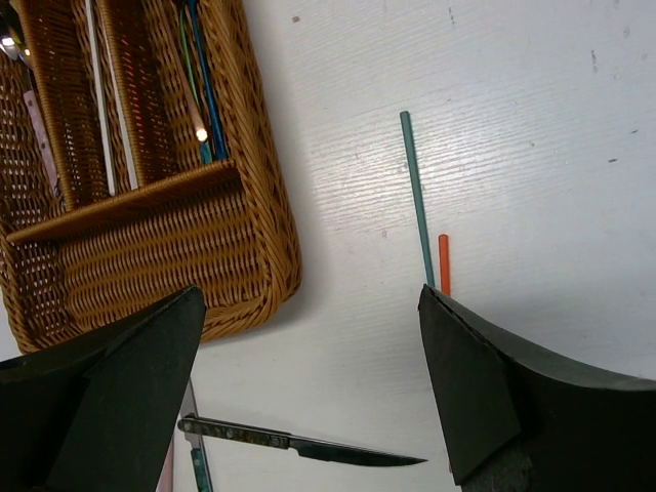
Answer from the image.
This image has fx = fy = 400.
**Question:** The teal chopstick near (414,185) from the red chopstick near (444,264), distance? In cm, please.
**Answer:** 6.6 cm

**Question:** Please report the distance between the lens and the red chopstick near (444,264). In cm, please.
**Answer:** 30.8 cm

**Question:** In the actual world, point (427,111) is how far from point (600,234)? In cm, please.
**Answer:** 15.0 cm

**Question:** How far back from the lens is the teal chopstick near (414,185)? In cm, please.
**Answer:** 31.1 cm

